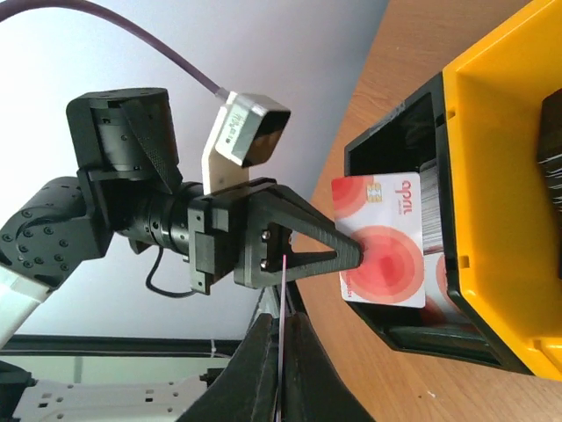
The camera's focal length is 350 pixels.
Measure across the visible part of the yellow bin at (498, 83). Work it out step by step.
Real span ≈ 16.5 cm
Edge pixels: (502, 25), (502, 338)
Span in the image = 338 - 25 = 313 px
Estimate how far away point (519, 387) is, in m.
0.219
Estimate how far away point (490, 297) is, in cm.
17.2
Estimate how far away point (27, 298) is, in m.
0.276
